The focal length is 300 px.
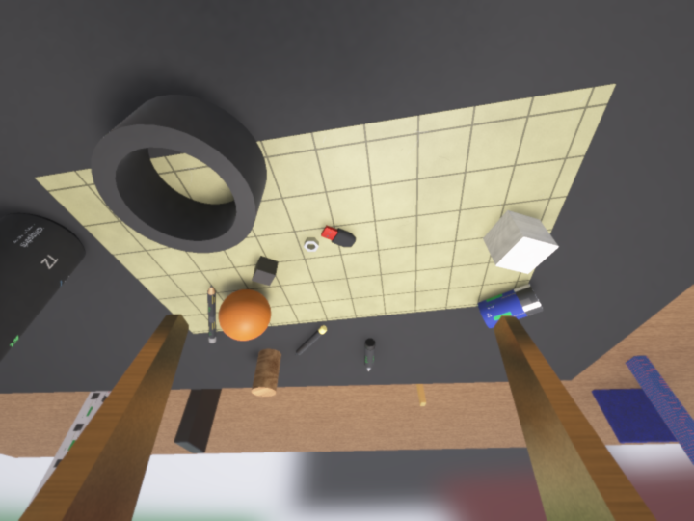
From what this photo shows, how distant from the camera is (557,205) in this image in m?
0.275

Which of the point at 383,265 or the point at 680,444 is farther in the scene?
the point at 680,444

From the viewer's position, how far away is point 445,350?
18.76 inches

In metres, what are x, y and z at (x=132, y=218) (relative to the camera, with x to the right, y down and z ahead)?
(-0.154, -0.030, 0.219)

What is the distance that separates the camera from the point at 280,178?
252 millimetres

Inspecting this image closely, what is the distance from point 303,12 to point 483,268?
11.15 inches

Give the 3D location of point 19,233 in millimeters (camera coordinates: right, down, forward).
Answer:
(-275, -23, 256)

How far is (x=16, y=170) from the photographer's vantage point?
0.798 ft

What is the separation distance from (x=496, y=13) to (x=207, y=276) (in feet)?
1.094

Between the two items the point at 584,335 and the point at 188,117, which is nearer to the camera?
the point at 188,117

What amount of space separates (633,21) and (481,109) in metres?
0.089

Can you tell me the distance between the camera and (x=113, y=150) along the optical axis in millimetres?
182

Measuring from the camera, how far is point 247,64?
19.3cm

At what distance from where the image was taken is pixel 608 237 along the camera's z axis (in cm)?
30.6

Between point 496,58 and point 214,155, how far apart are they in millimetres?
187

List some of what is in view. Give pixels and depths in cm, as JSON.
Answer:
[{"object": "pencil", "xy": [211, 314], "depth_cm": 37.7}, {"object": "battery", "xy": [510, 305], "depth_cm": 34.7}, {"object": "block", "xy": [265, 270], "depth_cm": 30.8}, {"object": "nut", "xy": [312, 241], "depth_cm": 29.5}, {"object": "plug", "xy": [338, 236], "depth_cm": 28.7}, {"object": "ball", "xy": [244, 315], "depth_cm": 31.8}]

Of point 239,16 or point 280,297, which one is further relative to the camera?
point 280,297

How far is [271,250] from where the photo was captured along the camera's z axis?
0.312 meters
